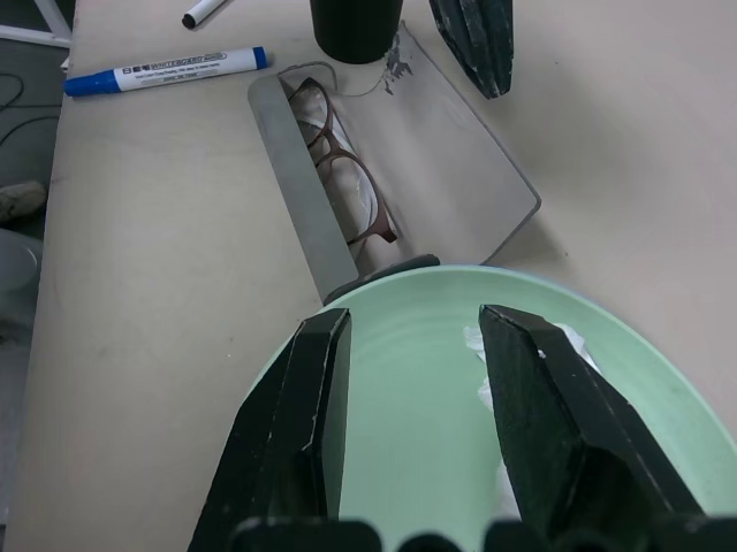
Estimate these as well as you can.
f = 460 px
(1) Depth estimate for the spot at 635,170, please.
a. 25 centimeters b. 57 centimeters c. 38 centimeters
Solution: a. 25 centimeters
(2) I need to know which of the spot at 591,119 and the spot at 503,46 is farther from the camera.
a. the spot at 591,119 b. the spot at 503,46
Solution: a. the spot at 591,119
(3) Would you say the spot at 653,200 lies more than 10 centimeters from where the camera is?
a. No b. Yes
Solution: b. Yes
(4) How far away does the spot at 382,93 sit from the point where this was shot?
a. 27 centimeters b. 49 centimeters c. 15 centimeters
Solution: a. 27 centimeters
